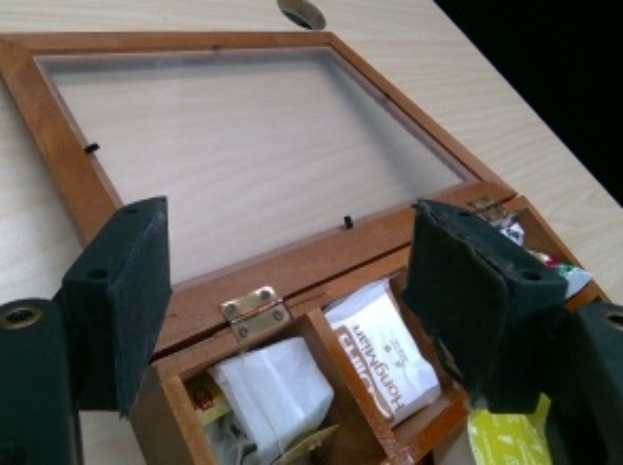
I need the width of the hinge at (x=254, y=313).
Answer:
14 mm
